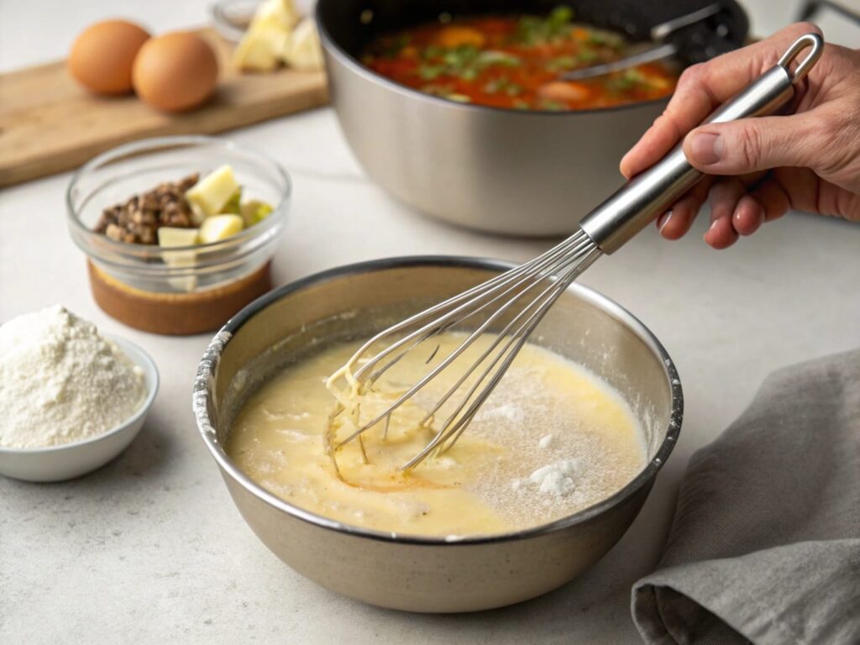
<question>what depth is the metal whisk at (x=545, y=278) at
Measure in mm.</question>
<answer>I'd estimate 671 millimeters.</answer>
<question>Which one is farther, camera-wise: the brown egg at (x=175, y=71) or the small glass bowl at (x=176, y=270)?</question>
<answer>Looks like the brown egg.</answer>
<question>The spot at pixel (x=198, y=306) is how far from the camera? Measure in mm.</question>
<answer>I'd estimate 776 millimeters.</answer>
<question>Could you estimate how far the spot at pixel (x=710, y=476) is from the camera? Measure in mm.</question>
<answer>Maybe 677 millimeters.</answer>
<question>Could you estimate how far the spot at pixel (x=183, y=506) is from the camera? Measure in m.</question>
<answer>It's roughly 0.689 meters from the lens.</answer>
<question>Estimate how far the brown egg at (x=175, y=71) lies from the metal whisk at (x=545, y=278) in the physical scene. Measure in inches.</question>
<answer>They're about 13.2 inches apart.</answer>
